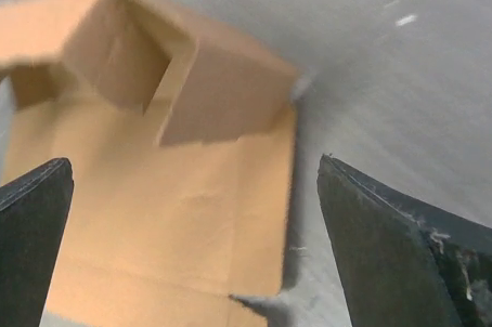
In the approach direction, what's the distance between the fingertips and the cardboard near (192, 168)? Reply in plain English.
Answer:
The along-axis distance from the fingertips to the cardboard near (192, 168) works out to 14.6 cm.
